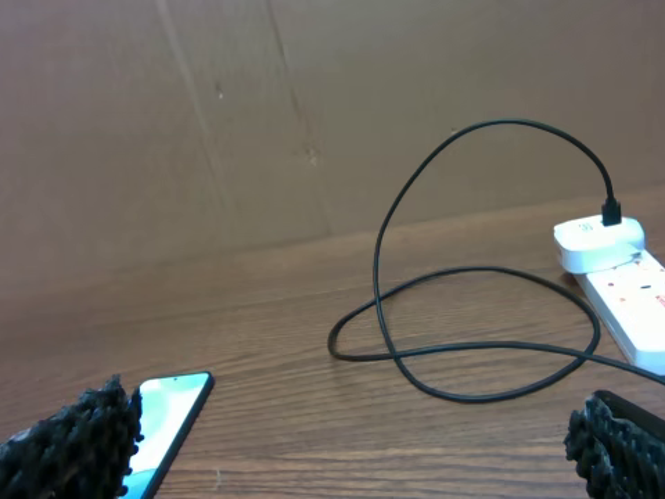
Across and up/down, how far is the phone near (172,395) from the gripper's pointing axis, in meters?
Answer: left by 0.174 m, down by 0.213 m
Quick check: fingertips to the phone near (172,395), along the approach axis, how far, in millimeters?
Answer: 233 mm
